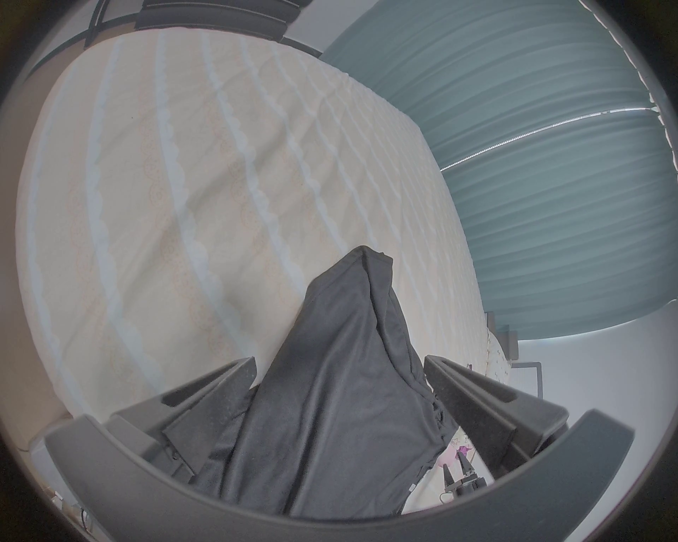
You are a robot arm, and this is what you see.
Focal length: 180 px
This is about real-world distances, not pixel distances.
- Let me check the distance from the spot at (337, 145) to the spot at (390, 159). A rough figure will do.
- Just about 0.21 m.
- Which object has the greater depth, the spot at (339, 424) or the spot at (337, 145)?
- The spot at (337, 145) is deeper.
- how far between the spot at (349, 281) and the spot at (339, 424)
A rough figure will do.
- 0.18 m
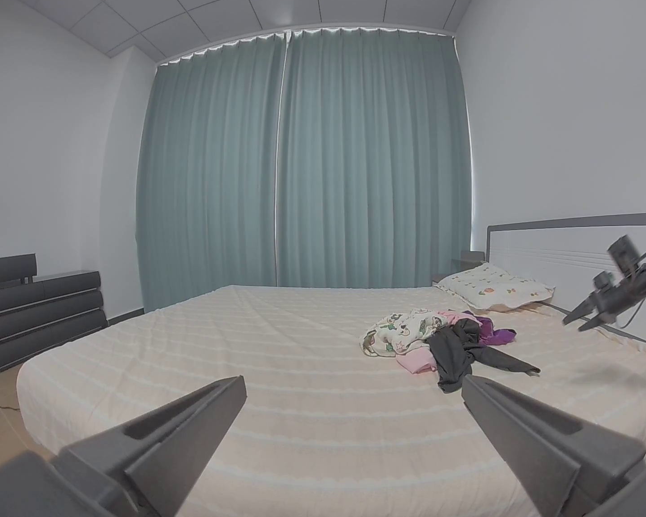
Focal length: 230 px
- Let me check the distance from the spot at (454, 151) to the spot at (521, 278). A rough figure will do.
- Just about 1.31 m.
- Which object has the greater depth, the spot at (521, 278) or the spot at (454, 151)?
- The spot at (454, 151) is deeper.
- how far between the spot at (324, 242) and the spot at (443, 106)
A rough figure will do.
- 1.65 m
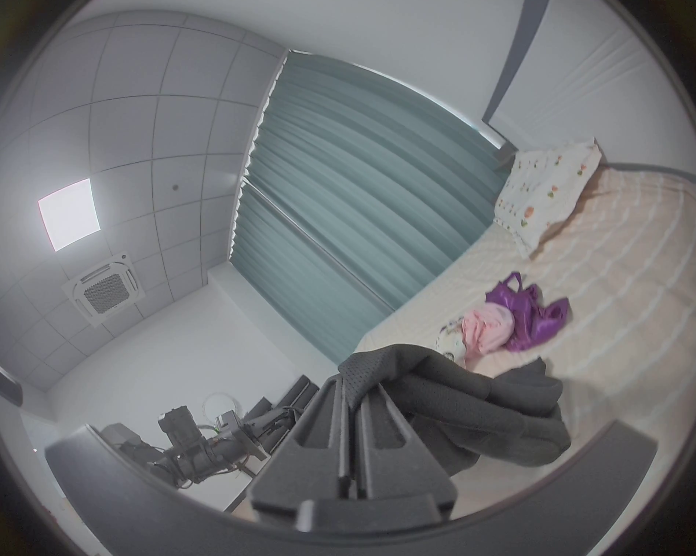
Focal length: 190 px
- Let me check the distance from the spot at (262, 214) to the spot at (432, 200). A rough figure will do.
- Just about 2.03 m.
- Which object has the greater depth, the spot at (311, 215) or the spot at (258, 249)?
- The spot at (258, 249) is deeper.
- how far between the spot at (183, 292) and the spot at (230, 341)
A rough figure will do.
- 1.20 m
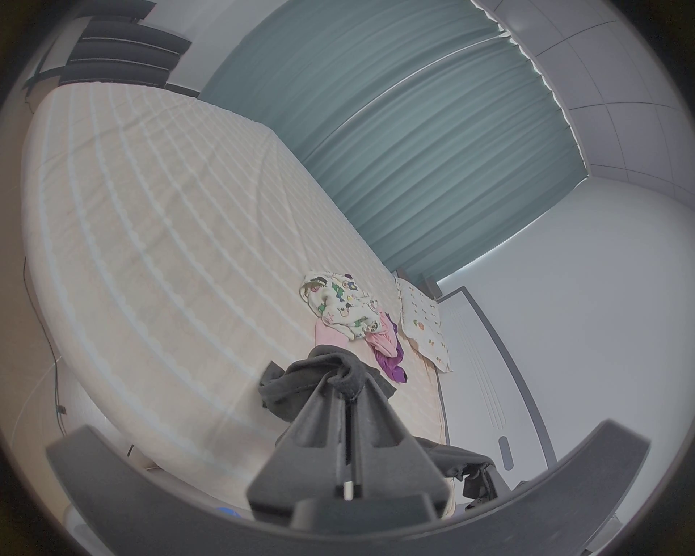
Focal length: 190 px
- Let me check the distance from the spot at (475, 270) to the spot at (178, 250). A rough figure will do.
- Just about 1.94 m.
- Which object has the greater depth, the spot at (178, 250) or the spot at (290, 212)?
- The spot at (290, 212) is deeper.
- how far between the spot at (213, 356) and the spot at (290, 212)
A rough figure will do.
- 0.58 m
